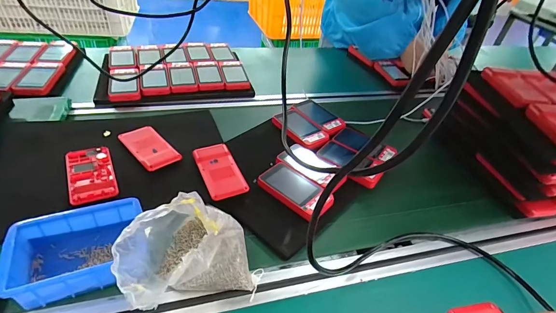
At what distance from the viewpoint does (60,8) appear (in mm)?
1456

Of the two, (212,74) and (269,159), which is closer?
(269,159)

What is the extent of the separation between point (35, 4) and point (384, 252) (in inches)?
68.23

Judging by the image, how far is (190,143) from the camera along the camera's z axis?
590mm

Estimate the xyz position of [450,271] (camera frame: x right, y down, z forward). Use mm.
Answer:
(252, 169, 465)

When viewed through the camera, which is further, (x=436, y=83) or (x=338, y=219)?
(x=436, y=83)

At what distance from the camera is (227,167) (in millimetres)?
540

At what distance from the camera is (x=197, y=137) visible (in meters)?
0.605

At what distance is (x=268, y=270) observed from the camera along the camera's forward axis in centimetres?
43.7

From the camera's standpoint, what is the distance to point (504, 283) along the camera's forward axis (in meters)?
0.466

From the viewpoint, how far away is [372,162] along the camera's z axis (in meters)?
0.606

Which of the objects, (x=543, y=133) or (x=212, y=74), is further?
(x=212, y=74)

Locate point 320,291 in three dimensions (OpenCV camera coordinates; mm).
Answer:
(56, 181, 423)

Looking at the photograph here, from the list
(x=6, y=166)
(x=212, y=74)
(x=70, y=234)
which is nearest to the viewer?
(x=70, y=234)

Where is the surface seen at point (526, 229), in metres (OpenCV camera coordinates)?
(0.447, 0.131, 0.571)

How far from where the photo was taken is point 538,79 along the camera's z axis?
62.6cm

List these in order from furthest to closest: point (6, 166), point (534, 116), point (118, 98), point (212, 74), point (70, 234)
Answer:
point (212, 74) > point (118, 98) > point (534, 116) > point (6, 166) > point (70, 234)

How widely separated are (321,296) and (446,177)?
392 mm

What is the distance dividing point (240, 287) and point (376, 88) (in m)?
0.772

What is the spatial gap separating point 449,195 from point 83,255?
25.24 inches

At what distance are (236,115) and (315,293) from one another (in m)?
0.411

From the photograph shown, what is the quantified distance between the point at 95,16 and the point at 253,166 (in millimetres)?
1439

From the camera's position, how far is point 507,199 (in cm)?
58.3
